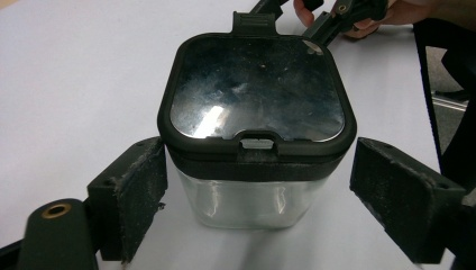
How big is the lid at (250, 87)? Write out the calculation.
True span ≈ 6.9 cm
Endpoints: (168, 86), (343, 89)
Apparent span = √((343 - 168)² + (89 - 86)²) = 175 px
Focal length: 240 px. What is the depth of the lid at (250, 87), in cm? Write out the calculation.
Distance = focal length × true span / apparent span = 240 × 6.9 / 175 = 9.5 cm
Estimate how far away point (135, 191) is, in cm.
7.1
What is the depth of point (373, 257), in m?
0.14
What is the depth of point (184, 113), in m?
0.08
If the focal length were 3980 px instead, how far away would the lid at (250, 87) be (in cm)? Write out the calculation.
Distance = focal length × true span / apparent span = 3980 × 6.9 / 175 = 156.9 cm
